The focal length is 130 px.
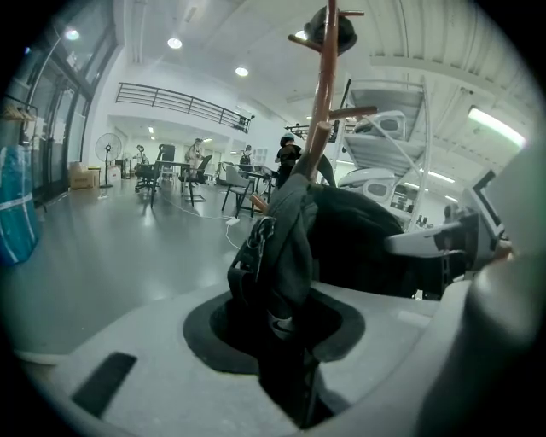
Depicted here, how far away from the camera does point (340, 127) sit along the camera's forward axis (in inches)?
28.30

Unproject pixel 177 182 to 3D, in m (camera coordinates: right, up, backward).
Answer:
(-2.934, 1.035, -3.344)

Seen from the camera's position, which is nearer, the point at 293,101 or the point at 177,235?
the point at 177,235

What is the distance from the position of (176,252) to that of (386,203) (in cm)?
169.0

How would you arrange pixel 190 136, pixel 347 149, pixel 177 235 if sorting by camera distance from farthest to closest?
pixel 190 136, pixel 177 235, pixel 347 149

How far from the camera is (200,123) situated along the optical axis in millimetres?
4174

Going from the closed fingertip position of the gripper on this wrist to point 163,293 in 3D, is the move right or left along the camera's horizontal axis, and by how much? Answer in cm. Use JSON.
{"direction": "left", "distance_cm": 70.2}

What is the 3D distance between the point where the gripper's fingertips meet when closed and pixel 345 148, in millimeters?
1198

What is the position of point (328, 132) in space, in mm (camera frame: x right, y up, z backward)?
(63, 95, -125)

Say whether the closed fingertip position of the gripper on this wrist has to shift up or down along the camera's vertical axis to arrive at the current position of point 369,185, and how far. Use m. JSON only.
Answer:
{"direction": "up", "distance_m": 0.248}

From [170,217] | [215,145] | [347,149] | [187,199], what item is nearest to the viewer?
[347,149]

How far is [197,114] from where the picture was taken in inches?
156.69

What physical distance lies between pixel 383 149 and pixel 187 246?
1.865m

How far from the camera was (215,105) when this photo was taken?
13.698 feet

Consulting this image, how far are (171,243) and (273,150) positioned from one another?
4799 millimetres

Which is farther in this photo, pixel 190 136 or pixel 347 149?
pixel 190 136

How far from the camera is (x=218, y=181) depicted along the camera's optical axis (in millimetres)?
4761

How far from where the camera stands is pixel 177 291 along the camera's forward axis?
0.647m

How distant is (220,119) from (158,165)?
4.724 metres

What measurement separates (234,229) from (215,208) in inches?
32.91

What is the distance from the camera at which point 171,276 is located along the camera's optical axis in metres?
0.737

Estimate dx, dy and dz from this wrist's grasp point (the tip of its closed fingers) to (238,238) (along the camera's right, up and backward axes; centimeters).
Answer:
(-40.1, -20.6, -132.2)

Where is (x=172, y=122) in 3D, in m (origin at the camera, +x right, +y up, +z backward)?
(-3.715, 3.480, -3.409)

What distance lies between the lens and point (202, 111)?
4050mm

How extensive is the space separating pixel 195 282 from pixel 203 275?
81mm

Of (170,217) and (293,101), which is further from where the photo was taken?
(293,101)

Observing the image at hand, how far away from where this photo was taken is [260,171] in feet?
6.792
